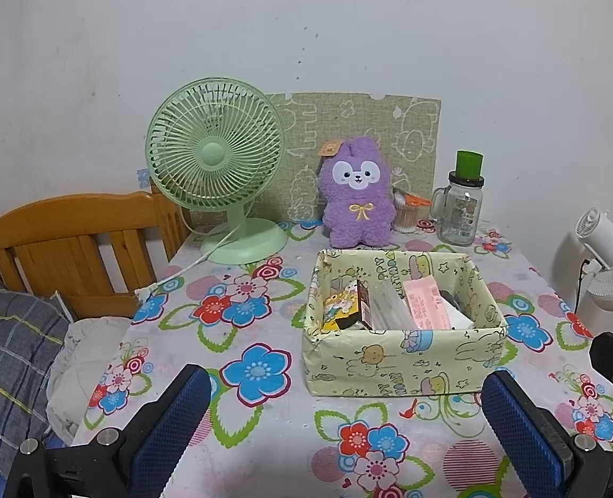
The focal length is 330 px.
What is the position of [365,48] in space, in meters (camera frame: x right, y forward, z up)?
(0.106, 0.565, 0.409)

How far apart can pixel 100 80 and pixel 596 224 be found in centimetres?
121.7

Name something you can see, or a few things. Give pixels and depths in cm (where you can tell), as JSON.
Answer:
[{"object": "tabletop", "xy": [287, 434], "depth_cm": 28.4}, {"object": "green fan", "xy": [216, 168], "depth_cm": 46.0}, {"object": "glass jar", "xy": [463, 208]}, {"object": "purple plush toy", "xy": [354, 192], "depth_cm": 59.3}, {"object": "paper-covered box", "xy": [394, 360], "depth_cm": 27.4}]

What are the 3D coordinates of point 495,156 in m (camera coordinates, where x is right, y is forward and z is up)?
(0.433, 0.653, 0.227)

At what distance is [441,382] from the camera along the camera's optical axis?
291 millimetres

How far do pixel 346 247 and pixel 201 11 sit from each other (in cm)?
58.6

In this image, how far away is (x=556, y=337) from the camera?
0.357 meters

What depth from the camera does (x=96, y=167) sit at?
0.676 meters

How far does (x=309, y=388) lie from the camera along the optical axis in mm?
334

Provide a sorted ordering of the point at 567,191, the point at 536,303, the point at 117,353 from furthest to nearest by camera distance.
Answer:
the point at 567,191, the point at 536,303, the point at 117,353

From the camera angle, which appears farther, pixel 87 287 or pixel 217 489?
pixel 87 287

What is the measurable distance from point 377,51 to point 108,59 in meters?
0.599

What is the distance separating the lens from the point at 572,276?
2.604 feet

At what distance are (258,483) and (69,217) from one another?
2.606 ft

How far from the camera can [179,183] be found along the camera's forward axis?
1.546 ft

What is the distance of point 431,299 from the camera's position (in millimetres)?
342

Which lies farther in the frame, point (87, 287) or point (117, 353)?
point (87, 287)

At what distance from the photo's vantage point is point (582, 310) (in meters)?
0.876
